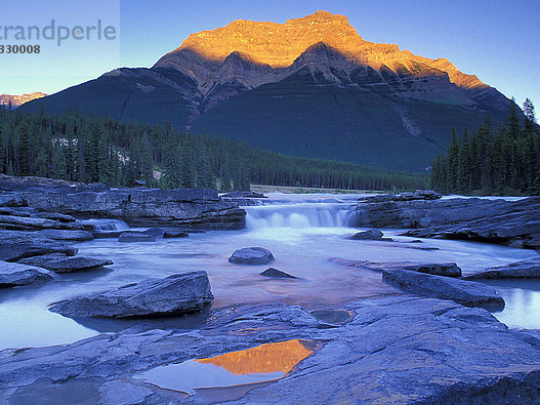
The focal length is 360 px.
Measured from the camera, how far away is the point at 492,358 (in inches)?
147

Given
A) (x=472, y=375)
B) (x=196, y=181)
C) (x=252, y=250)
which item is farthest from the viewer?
(x=196, y=181)

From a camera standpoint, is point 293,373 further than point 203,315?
No

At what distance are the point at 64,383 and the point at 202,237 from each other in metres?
19.1

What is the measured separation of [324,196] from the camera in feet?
208

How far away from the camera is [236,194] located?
54.0m

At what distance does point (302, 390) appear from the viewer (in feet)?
11.0

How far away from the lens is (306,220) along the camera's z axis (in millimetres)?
31415

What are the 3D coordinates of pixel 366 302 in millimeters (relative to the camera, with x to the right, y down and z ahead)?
(2181, 2274, 8211)

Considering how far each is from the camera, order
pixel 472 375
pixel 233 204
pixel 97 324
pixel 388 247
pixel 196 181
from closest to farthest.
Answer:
1. pixel 472 375
2. pixel 97 324
3. pixel 388 247
4. pixel 233 204
5. pixel 196 181

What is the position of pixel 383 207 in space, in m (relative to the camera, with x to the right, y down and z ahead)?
(9.27, 0.42, 29.54)

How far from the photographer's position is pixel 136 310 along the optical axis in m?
7.20

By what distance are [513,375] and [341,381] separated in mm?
1443

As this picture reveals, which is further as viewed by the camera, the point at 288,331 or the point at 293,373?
the point at 288,331

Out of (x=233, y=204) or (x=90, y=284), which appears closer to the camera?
(x=90, y=284)

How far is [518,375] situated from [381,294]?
6.39 m

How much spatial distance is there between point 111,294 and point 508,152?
2605 inches

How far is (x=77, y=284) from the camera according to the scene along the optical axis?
35.1 feet

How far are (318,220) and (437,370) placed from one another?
28.1 m

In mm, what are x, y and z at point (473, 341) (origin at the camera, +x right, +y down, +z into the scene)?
(2503, 1711, 4443)

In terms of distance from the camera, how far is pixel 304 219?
103 ft

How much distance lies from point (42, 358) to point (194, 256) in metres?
11.5

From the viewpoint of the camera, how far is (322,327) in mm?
6259
